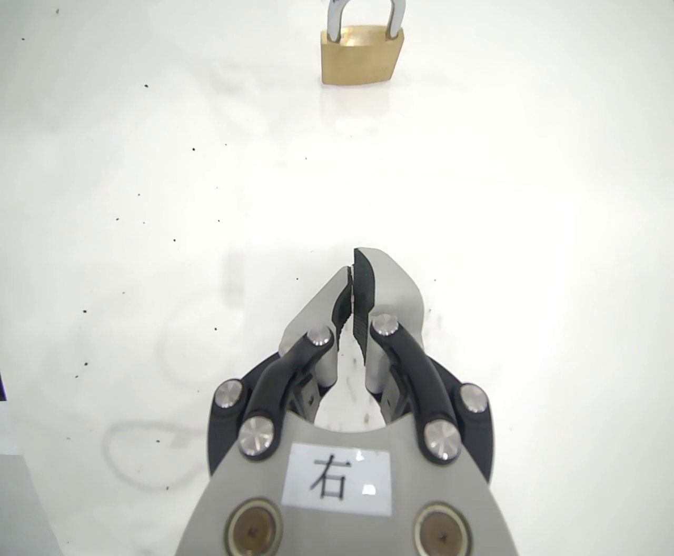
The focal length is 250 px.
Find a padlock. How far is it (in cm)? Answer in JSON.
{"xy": [362, 52], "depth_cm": 13.3}
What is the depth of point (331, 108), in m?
0.159
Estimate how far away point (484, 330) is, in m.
0.165
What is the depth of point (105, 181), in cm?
15.6
